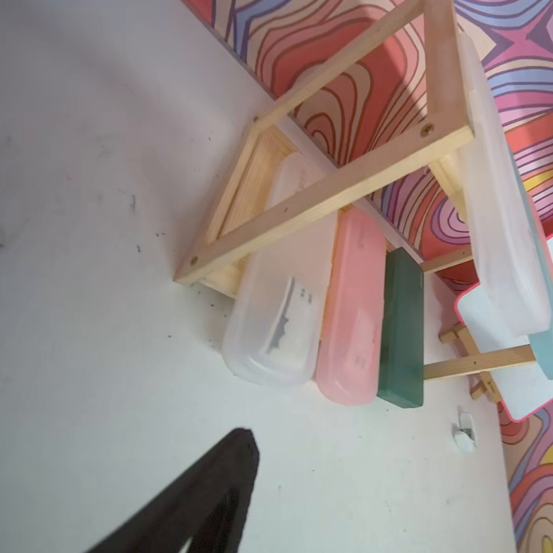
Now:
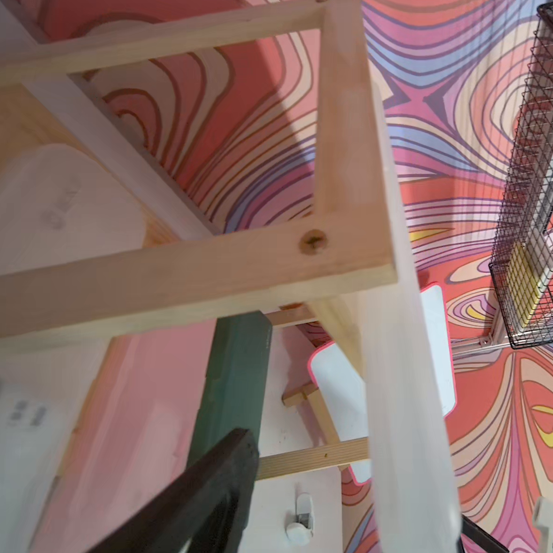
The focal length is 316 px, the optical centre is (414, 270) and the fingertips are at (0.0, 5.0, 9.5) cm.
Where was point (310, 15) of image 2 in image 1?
[416, 5]
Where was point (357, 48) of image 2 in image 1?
[446, 10]
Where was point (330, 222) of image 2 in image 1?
[434, 118]
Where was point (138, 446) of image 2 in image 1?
[354, 331]
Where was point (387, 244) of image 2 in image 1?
[466, 120]
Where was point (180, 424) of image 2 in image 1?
[373, 325]
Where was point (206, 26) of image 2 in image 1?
[355, 47]
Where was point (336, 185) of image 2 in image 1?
[436, 101]
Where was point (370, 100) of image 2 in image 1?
[456, 43]
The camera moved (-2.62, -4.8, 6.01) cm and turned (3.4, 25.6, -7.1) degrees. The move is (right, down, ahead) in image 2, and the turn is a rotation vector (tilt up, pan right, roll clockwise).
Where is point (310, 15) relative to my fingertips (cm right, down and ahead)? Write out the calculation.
Match in image 1: (416, 5)
Lens distortion: small
With the camera's turn undone = (416, 5) rotated by (-3.4, -25.6, 7.1) degrees = (304, 10)
Parallax in x = 304 - 310 = -6 px, too small to triangulate
Depth ≈ 16.6 cm
Right of the camera ≈ -5.5 cm
Down from the camera ≈ -12.6 cm
Offset = (right, down, depth) - fingertips = (-5.5, -12.6, 16.6) - (0.0, 5.0, 9.5) = (-5.5, -17.6, 7.1) cm
Between the fingers? no
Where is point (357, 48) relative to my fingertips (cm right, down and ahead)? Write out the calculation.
Match in image 1: (446, 10)
Lens distortion: small, but non-square pixels can throw off triangulation
Depth ≈ 13.4 cm
Right of the camera ≈ -2.4 cm
Down from the camera ≈ -8.8 cm
Offset = (right, down, depth) - fingertips = (-2.4, -8.8, 13.4) - (0.0, 5.0, 9.5) = (-2.4, -13.8, 3.9) cm
Between the fingers? no
